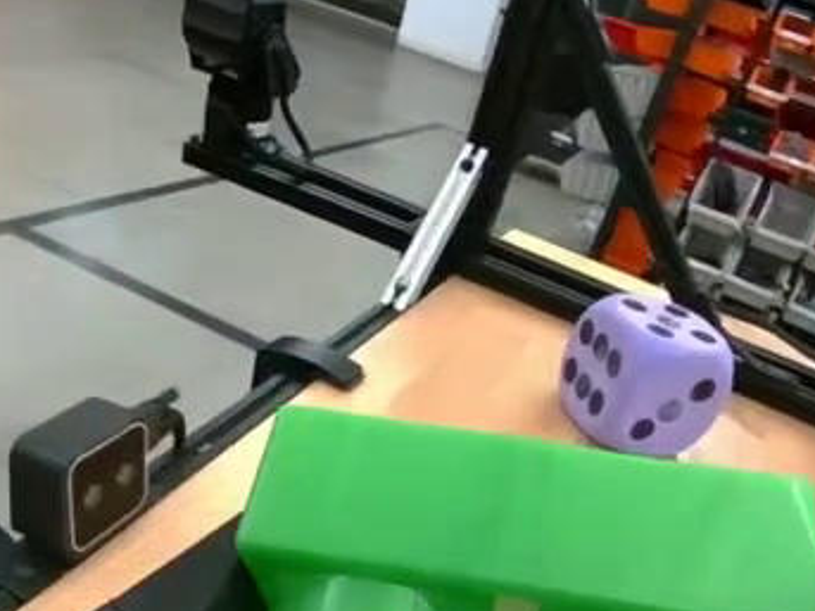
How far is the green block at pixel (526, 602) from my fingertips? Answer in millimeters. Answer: 31
